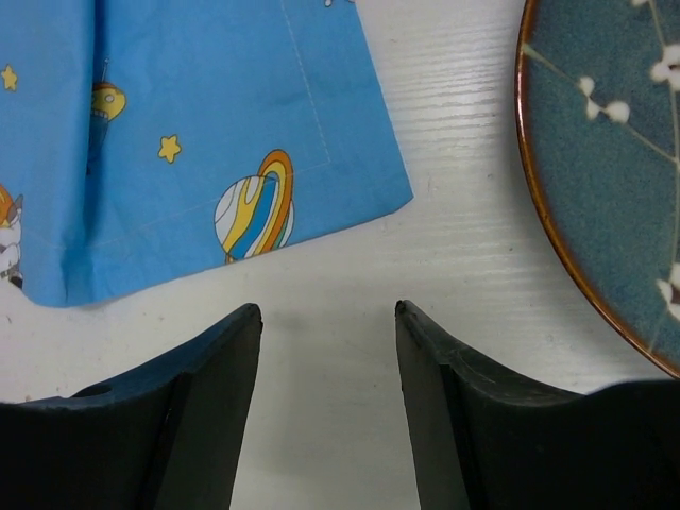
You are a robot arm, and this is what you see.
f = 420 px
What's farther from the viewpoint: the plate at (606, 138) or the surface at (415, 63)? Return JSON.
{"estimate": "surface at (415, 63)"}
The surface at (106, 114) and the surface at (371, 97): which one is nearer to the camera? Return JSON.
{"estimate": "surface at (371, 97)"}
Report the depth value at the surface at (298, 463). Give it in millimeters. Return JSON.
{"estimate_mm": 192}
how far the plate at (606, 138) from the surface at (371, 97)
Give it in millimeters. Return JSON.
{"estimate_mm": 84}
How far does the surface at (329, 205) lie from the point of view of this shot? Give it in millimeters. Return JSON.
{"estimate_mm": 175}
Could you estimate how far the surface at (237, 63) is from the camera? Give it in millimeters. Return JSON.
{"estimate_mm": 180}
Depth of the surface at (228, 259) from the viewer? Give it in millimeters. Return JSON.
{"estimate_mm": 190}
